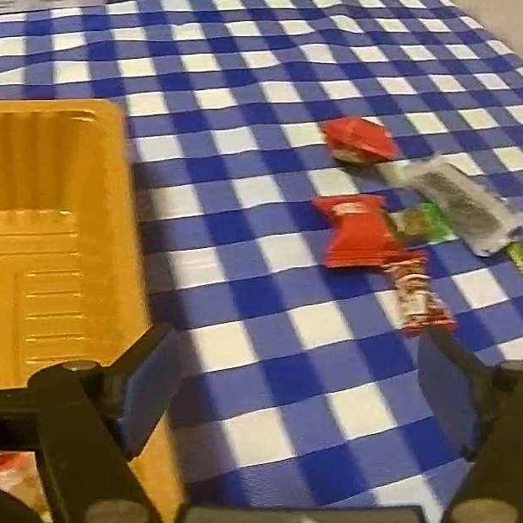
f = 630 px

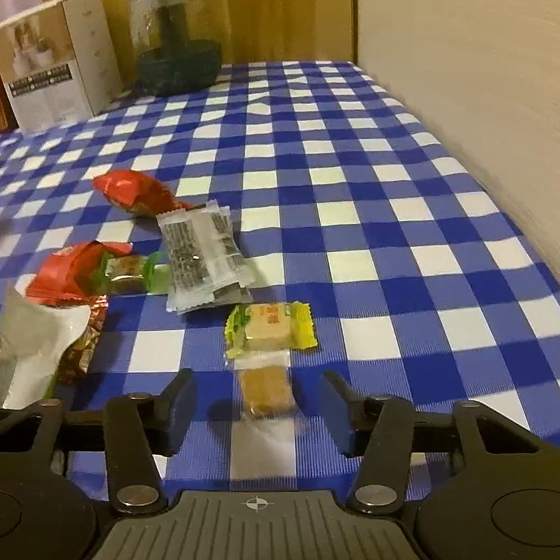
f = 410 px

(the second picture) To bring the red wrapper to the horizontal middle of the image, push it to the right.
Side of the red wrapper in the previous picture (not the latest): right.
